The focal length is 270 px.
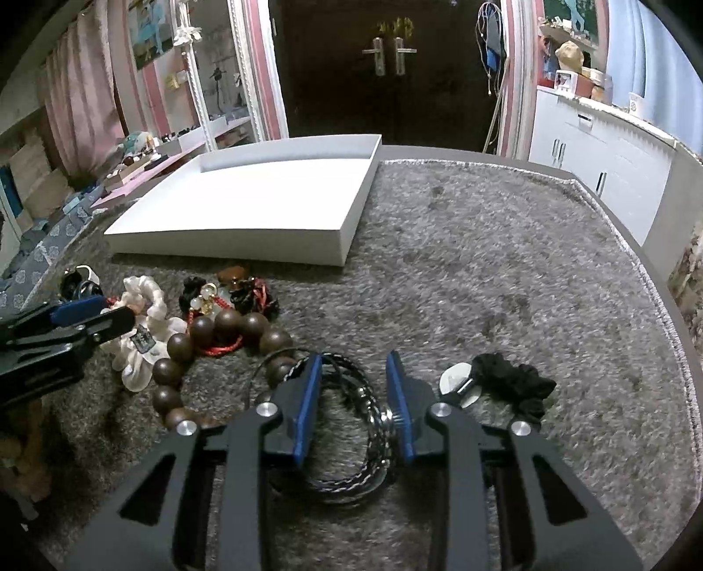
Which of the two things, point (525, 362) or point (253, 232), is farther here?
point (253, 232)

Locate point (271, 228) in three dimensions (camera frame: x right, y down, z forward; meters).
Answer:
(-0.058, -0.043, 0.180)

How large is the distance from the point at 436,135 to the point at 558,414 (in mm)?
1851

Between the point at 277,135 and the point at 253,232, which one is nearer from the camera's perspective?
the point at 253,232

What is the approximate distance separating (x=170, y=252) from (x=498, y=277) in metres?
0.290

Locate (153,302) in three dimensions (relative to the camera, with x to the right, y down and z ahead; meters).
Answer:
(-0.141, 0.009, 0.152)

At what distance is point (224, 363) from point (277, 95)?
188.8cm

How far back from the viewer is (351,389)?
121 mm

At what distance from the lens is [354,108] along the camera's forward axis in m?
1.489

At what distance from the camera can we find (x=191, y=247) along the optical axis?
0.673 feet

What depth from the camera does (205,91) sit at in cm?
122.9

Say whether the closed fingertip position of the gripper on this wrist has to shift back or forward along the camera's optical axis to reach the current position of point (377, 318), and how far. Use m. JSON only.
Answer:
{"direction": "forward", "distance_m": 0.034}

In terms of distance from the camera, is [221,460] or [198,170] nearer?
[221,460]

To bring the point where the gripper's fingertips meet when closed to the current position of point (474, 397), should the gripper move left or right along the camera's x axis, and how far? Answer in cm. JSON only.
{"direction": "right", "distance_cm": 6.0}

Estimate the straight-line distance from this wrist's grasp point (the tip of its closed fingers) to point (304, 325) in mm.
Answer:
49

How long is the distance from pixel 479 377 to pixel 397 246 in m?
0.123

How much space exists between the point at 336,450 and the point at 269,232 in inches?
5.74

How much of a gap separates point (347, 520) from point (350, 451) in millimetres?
35

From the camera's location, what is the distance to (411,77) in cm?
126.8

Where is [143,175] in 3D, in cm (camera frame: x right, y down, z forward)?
(-114.1, -62.3, 104.3)

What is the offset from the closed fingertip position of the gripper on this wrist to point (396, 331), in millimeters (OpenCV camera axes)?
(24, -12, 26)

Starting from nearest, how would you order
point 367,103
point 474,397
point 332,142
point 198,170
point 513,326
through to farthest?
1. point 474,397
2. point 513,326
3. point 332,142
4. point 198,170
5. point 367,103

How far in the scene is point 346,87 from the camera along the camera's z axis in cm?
138.6

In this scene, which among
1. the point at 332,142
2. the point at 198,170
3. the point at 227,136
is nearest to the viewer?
the point at 332,142

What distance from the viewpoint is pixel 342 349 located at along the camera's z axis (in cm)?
15.0

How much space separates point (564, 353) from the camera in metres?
0.129

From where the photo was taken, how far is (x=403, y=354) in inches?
5.67
